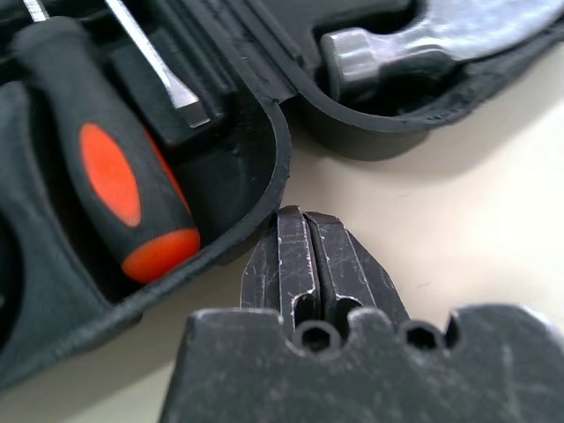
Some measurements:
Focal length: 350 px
### Please compute the straight-line distance between the point at (113, 96) and the point at (24, 29). Use centimetres.
3.9 cm

### More than 20 cm between the camera and the point at (113, 96)? Write 1 for yes and 0 for no.
0

### Along the viewing direction, how far away is the point at (175, 201) (centimetres)?
9.8 cm

